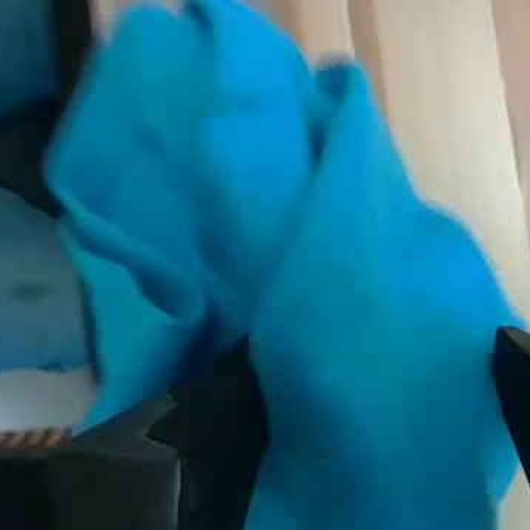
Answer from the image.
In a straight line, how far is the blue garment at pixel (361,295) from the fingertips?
2.0 centimetres
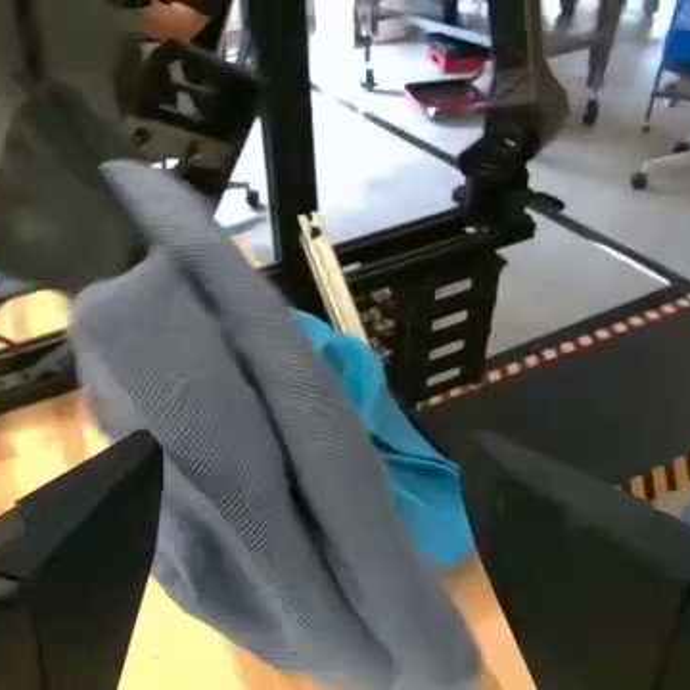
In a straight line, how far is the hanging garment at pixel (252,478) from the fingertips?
1.2 centimetres
